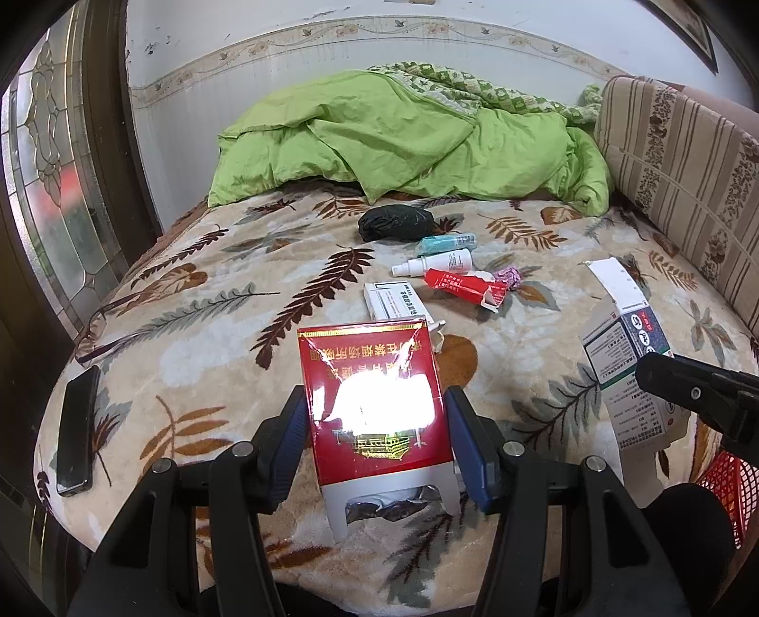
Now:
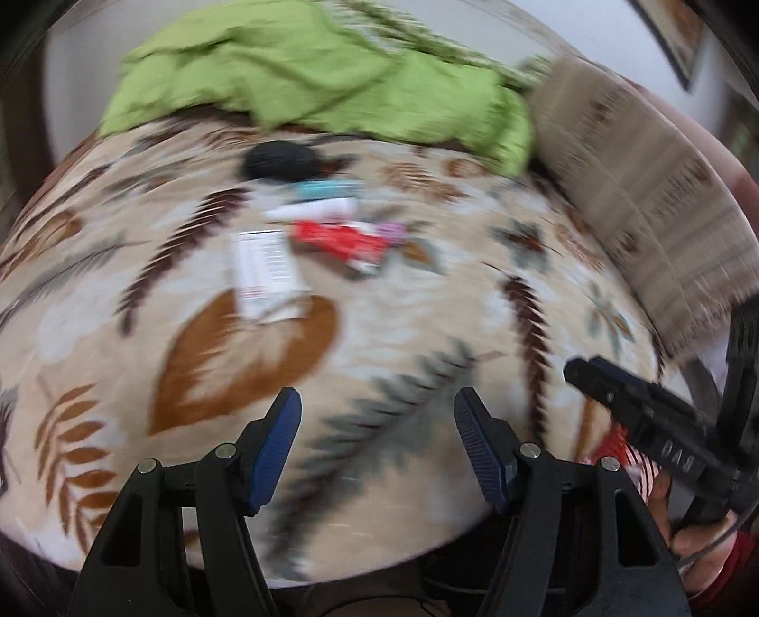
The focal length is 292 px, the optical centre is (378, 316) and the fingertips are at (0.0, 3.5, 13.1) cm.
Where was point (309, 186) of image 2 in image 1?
[430, 241]
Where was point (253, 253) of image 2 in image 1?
[389, 300]
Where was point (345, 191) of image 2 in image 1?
[464, 242]
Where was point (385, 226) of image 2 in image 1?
[501, 273]
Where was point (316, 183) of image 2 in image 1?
[436, 238]
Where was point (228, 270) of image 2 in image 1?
[366, 315]
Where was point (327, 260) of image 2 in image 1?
[454, 306]
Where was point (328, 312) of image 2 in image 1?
[460, 348]
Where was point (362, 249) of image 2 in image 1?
[486, 294]
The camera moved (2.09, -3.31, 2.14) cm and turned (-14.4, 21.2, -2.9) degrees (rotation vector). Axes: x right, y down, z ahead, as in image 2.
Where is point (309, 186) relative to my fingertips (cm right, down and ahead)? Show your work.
Match in image 1: (430, 241)
Lens distortion: too large to triangulate
Estimated depth ≈ 28.6 cm
Right of the camera ≈ -7.5 cm
Down from the camera ≈ -14.0 cm
From the fingertips = (right, down, depth) − fingertips = (-7.5, -14.0, 28.6) − (0.0, 3.5, 13.1) = (-7.5, -17.5, 15.5) cm
Would closing now pinch that exact spot? no
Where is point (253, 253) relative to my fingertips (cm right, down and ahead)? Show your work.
Match in image 1: (389, 300)
Lens distortion: too large to triangulate
Estimated depth ≈ 24.9 cm
Right of the camera ≈ -11.7 cm
Down from the camera ≈ -5.9 cm
From the fingertips = (right, down, depth) − fingertips = (-11.7, -5.9, 24.9) − (0.0, 3.5, 13.1) = (-11.7, -9.4, 11.8) cm
Would closing now pinch that exact spot? no
